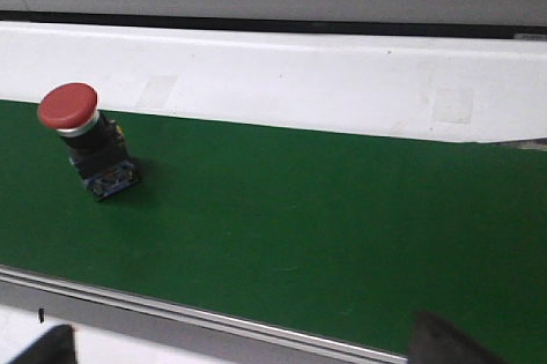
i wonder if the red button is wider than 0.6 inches Yep.
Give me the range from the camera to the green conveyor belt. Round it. ~13 inches.
